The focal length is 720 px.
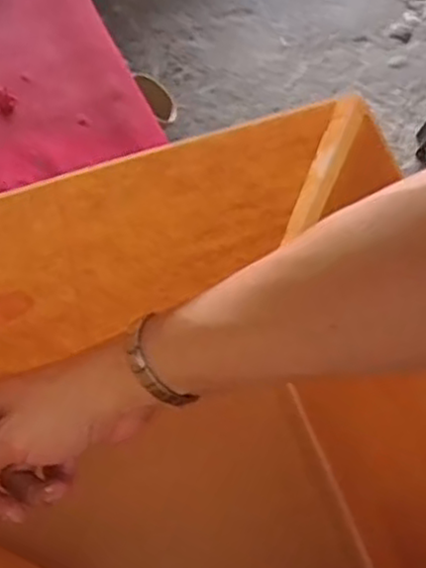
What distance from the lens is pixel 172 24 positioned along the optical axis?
5.949 feet

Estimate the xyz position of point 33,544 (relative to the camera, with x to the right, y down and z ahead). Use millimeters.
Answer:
(-152, 222, 590)

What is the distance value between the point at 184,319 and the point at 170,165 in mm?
86

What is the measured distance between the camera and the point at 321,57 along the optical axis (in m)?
1.78

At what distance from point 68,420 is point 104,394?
23 millimetres

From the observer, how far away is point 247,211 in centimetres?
45.3

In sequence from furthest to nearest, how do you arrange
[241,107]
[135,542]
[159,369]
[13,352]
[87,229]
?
[241,107], [135,542], [13,352], [87,229], [159,369]

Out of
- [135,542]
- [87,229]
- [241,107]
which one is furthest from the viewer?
[241,107]

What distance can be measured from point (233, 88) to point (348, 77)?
27.1 cm

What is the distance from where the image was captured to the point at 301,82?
1767mm

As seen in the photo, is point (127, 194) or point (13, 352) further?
point (13, 352)

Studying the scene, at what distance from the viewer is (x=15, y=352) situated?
1.688 feet

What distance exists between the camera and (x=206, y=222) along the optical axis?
44.3cm

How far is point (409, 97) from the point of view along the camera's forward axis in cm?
176.1

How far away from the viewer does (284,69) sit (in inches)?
69.80

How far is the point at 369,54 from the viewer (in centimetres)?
180.4

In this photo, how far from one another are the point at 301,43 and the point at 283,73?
100mm

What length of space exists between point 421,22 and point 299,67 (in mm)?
349

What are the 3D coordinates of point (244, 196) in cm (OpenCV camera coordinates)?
(1.7, -5.1, 43.3)

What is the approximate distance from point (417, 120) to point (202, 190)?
145.5 centimetres

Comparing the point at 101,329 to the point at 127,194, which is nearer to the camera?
the point at 127,194

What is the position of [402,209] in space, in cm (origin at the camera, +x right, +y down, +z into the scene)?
(6.8, -2.7, 27.4)

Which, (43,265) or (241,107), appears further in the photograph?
(241,107)
